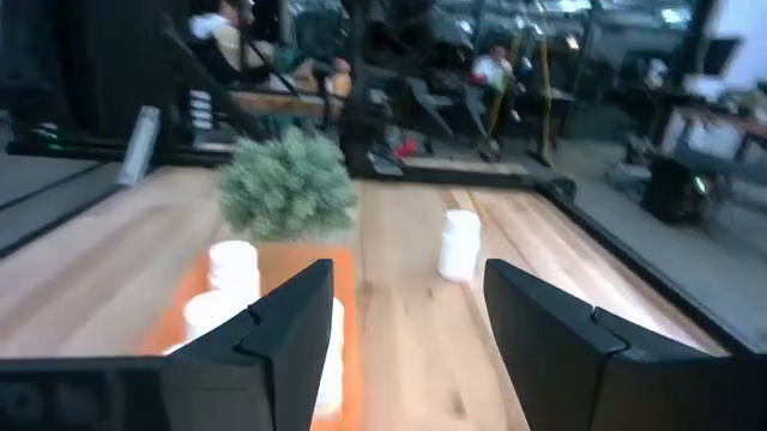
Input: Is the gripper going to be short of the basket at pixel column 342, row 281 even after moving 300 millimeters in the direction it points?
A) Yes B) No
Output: B
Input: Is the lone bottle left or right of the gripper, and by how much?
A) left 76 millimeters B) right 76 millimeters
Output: B
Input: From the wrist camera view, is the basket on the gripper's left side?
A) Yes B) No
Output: A
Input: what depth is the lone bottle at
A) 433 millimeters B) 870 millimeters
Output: A
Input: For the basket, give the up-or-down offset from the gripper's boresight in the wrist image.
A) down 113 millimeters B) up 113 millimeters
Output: A
